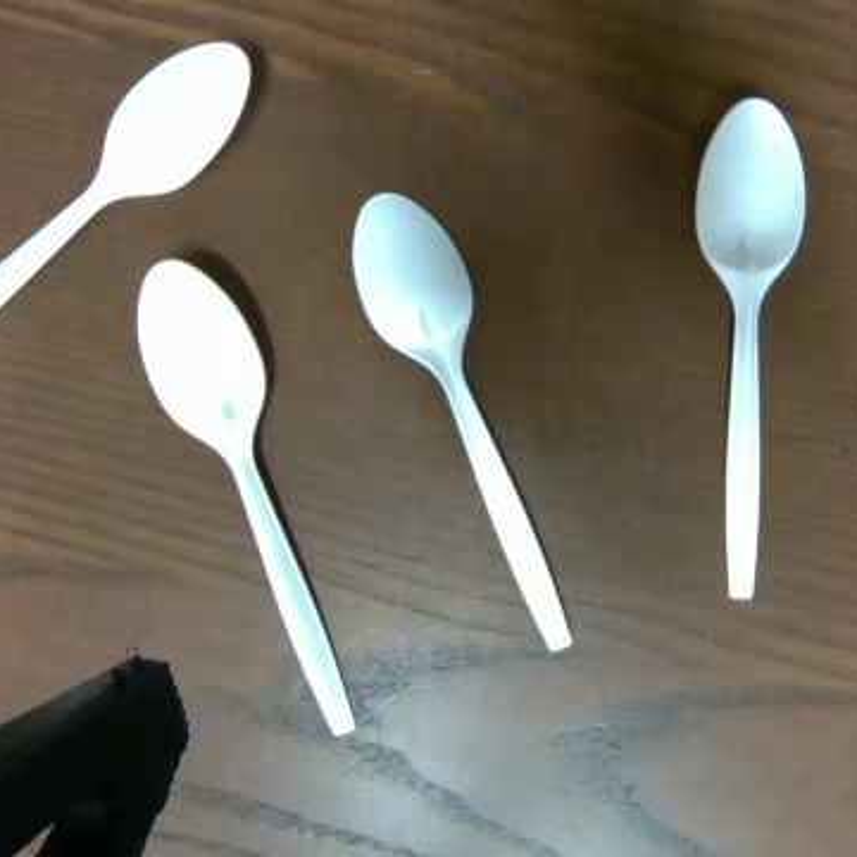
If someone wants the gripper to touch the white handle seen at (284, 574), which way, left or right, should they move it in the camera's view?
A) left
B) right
A)
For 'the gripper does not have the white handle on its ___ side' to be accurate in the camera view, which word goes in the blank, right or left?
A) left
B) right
B)
